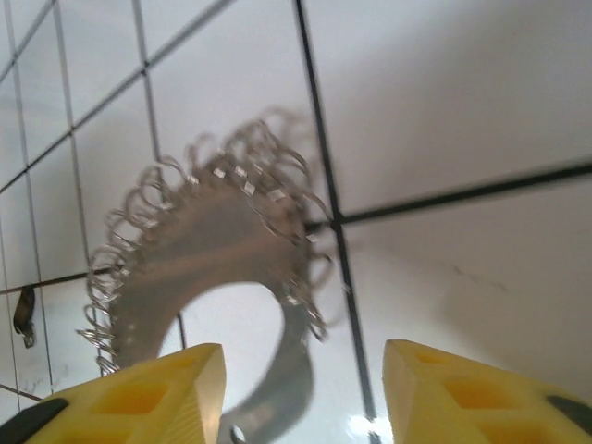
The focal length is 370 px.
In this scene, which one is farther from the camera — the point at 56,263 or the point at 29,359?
the point at 29,359

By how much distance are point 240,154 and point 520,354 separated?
0.116 m

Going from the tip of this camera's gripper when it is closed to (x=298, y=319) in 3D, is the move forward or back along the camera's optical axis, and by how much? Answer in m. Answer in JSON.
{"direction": "forward", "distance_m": 0.042}

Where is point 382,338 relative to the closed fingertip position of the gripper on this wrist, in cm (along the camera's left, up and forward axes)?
(-2.5, -0.1, 2.1)

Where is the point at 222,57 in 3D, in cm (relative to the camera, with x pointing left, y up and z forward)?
(3.1, 7.1, 15.4)

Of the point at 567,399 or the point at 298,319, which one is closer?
the point at 567,399

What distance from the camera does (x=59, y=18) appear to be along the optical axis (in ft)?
0.844

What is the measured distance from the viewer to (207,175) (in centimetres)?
16.3

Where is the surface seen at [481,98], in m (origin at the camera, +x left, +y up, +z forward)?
(-0.048, 0.033, 0.094)

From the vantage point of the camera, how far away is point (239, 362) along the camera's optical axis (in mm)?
156

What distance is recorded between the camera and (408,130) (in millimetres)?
107

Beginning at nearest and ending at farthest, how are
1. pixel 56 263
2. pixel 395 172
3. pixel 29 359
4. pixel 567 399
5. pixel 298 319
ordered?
pixel 567 399, pixel 395 172, pixel 298 319, pixel 56 263, pixel 29 359

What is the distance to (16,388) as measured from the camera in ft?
1.195

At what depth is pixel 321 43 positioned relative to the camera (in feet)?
0.405

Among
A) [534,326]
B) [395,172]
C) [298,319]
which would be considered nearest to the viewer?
[534,326]

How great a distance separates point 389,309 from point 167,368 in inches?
2.63

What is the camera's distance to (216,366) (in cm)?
8.8

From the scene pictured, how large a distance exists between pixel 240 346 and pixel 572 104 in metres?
0.138

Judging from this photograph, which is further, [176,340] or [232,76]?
[176,340]

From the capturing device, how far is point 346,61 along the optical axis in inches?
4.65

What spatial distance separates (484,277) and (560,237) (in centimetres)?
2.0

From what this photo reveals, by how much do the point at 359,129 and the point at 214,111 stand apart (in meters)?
0.073

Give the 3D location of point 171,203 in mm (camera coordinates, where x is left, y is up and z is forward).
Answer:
(62, 11, 181)

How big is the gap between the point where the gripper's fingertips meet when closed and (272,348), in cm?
5.4

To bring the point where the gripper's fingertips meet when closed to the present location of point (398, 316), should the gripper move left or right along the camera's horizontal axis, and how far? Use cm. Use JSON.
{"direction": "right", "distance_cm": 2.9}

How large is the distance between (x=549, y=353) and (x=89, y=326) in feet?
0.862

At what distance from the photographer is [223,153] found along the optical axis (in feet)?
0.511
